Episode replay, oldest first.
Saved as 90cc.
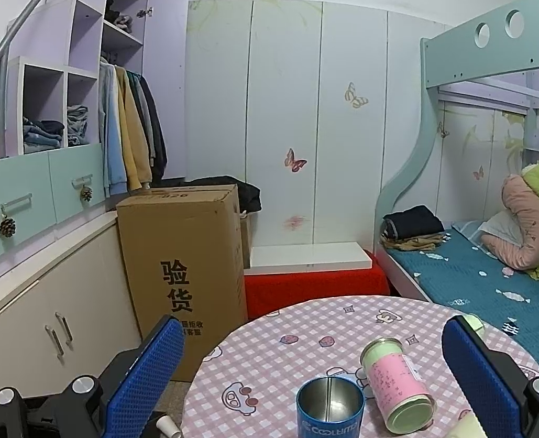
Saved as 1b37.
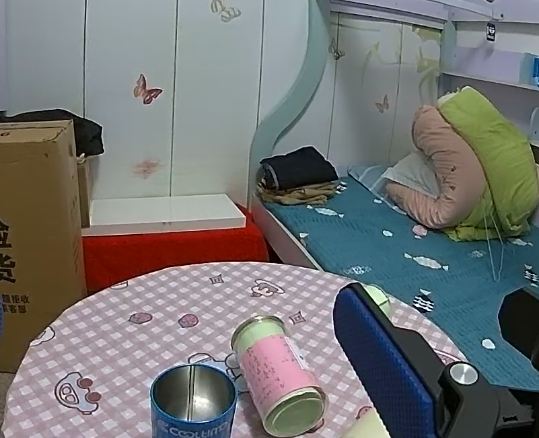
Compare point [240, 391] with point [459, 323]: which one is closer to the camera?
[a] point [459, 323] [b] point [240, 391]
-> b
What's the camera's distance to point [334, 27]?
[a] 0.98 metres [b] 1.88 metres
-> b
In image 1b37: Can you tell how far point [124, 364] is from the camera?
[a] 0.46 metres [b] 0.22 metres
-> a
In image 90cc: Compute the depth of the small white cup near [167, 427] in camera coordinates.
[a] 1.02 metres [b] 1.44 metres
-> a
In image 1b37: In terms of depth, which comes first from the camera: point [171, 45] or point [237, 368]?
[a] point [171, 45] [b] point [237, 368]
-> b
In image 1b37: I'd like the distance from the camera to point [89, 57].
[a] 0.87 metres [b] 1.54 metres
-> b
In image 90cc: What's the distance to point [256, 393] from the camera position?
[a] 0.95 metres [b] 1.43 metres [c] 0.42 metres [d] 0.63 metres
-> c
